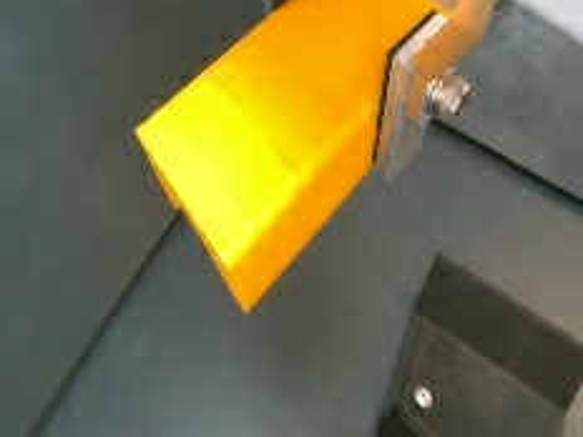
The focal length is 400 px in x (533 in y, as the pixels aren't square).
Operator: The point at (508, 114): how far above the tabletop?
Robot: Approximately 3.0 centimetres.
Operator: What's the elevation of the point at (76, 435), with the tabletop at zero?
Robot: Approximately 0.0 centimetres.
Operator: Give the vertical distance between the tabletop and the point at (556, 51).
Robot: Approximately 6.8 centimetres.
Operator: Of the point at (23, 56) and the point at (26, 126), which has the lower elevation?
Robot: The point at (26, 126).
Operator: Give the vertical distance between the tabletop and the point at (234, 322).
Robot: Approximately 0.0 centimetres.
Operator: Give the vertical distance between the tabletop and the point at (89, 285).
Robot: Approximately 2.6 centimetres.
